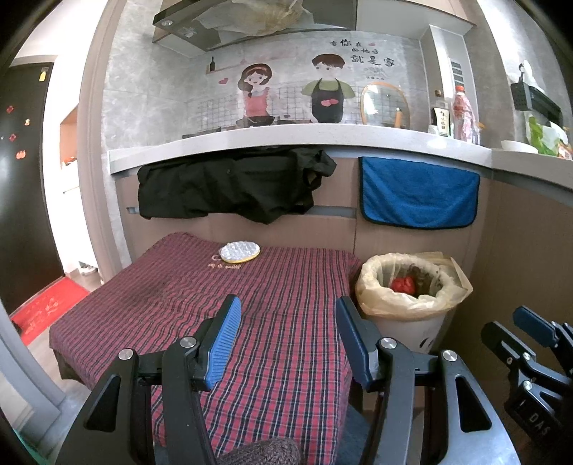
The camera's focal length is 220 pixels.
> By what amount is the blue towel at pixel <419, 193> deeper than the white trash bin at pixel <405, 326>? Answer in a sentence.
It's 12cm deeper.
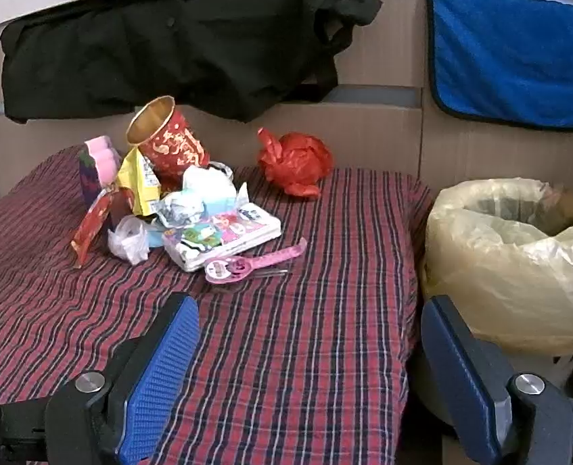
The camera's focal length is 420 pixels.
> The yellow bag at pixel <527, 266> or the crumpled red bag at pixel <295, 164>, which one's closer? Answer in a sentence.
The yellow bag is the nearer one.
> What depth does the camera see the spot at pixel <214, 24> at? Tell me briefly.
Depth: 48cm.
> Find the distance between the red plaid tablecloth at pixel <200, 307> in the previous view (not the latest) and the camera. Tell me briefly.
37cm or so.
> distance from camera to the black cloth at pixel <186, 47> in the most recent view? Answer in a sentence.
It's about 50cm away.
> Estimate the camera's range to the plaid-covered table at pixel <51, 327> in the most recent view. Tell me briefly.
32cm.
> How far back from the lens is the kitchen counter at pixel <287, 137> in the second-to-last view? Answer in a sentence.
The camera is 50cm from the kitchen counter at pixel <287, 137> in the second-to-last view.
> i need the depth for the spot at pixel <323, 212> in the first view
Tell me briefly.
About 58cm.
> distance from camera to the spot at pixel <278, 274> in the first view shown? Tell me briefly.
Around 49cm.
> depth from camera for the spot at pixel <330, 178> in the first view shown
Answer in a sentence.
I'd estimate 53cm.
